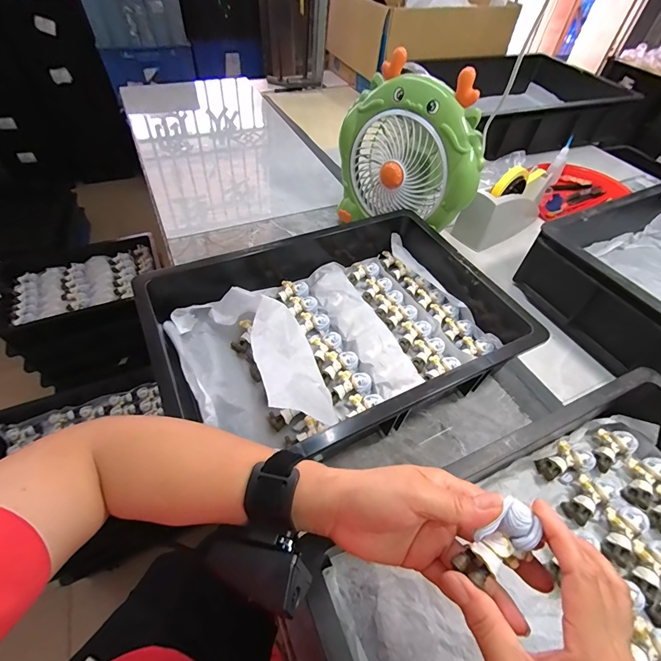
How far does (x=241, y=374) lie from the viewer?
17.56 inches

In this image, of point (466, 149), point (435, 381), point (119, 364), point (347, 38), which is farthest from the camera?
point (119, 364)

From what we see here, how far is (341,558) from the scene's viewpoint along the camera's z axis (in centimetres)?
33.2

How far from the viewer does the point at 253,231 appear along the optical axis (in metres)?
0.693

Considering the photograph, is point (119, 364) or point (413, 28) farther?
point (119, 364)

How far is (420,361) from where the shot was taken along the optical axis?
0.474 meters

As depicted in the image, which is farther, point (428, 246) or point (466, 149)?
point (428, 246)

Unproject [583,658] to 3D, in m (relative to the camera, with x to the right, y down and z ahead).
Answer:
(0.131, 0.170, 0.183)

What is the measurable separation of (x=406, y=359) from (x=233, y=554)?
297 mm

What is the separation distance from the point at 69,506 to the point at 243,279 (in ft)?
1.219

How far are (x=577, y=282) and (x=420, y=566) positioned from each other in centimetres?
46.1

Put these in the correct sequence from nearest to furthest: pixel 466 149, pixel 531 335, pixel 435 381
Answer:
pixel 435 381
pixel 531 335
pixel 466 149

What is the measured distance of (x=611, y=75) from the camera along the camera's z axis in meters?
1.801

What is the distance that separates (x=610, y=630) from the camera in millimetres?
192

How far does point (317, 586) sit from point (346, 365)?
24.5cm

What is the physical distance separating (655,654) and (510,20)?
1405 millimetres

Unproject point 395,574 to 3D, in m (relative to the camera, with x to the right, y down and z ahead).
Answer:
(0.061, 0.230, 0.333)

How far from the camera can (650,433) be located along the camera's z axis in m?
0.407

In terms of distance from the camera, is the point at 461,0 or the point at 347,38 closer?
the point at 461,0

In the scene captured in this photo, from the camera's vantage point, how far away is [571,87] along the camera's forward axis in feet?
3.608

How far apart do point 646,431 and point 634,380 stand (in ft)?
0.217

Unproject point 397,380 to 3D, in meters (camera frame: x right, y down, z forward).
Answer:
(0.083, 0.062, 0.440)

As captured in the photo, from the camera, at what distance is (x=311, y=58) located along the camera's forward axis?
1.115 metres
